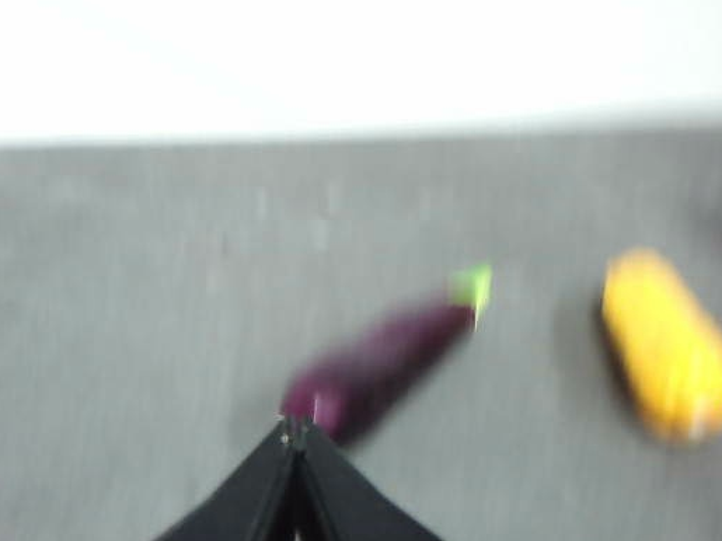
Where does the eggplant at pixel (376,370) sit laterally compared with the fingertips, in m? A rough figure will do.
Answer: right by 0.04 m
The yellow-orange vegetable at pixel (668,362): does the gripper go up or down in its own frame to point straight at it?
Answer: down
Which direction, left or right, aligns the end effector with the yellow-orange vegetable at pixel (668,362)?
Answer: right
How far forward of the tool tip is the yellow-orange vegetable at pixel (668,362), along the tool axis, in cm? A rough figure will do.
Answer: roughly 17 cm
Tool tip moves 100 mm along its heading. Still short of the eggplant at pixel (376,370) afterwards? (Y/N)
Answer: Y
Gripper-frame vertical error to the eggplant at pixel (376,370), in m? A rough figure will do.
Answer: down by 0.07 m
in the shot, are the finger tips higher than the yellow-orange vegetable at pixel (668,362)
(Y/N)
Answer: N
